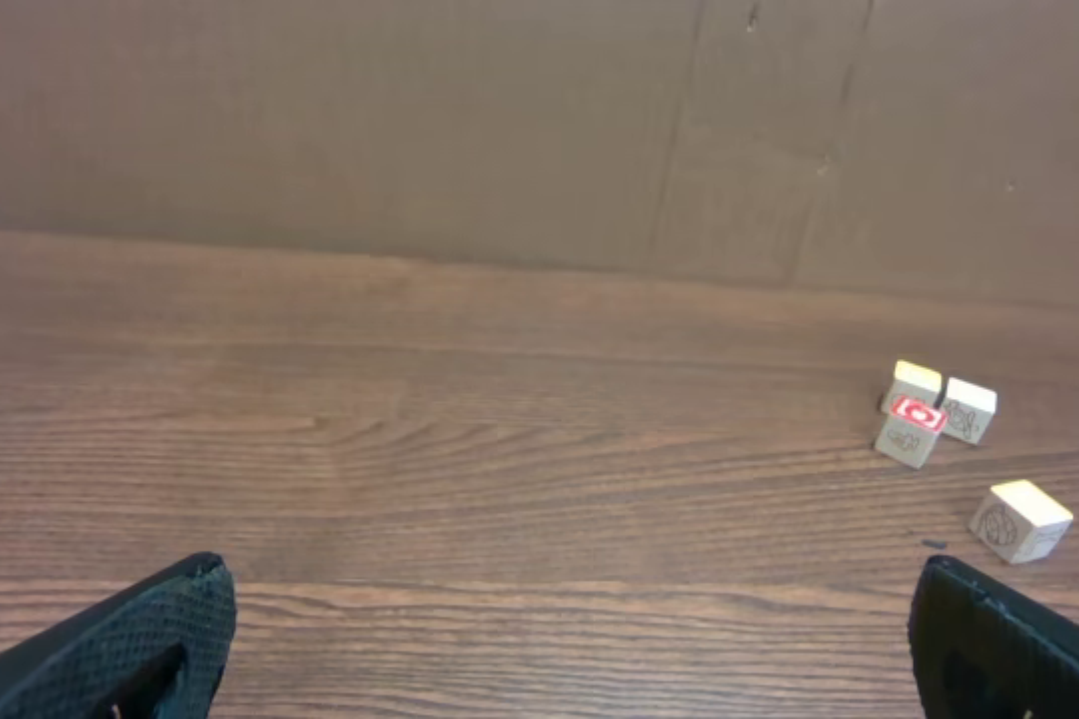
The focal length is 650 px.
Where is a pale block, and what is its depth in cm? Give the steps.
Pixel: (968, 406)
Edges: (957, 438), (975, 385)
Span in pixels = √((975 - 957)² + (438 - 385)²) = 56 px
Real span ≈ 3.8 cm
Depth = focal length × real span / span in pixels = 650 × 3.8 / 56 = 44.1 cm
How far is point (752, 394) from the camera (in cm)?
46.3
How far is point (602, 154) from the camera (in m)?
0.58
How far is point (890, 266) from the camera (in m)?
0.65
